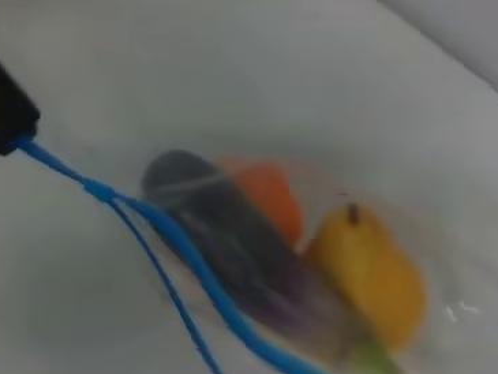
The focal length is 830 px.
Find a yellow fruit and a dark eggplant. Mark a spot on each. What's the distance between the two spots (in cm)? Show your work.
Yellow fruit: pixel (366, 276), depth ≈ 44.0 cm
Dark eggplant: pixel (229, 240), depth ≈ 44.9 cm
Gap across the image ≈ 7.4 cm
Depth gap = 44.9 - 44.0 = 0.9 cm
Straight-line distance = √(gap across the image² + depth gap²) = √(7.4² + 0.9²) = 7.5 cm
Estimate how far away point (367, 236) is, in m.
0.44
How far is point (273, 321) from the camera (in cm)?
46.1
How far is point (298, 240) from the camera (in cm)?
50.9
